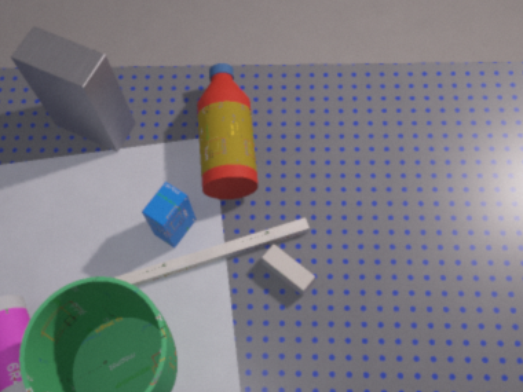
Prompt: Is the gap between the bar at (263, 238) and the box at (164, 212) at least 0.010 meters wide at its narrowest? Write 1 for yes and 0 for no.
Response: 1

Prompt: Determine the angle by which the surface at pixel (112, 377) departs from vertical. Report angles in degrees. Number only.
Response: 90

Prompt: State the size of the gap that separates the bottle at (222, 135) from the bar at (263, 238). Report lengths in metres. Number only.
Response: 0.048

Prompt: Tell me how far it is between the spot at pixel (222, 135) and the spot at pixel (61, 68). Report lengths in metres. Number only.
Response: 0.187

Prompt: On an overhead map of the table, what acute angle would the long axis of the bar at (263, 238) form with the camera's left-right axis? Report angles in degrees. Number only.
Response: 18

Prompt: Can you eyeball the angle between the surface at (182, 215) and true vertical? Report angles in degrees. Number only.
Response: 1

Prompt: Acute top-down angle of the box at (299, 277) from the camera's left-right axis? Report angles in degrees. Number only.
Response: 40

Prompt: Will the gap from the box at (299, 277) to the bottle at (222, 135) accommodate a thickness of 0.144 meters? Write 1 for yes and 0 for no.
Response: 0

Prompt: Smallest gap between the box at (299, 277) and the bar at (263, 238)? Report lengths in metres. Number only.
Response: 0.008

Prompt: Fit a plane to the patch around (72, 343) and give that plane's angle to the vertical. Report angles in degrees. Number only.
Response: 8

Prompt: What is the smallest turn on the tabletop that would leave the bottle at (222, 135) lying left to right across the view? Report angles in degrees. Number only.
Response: 85

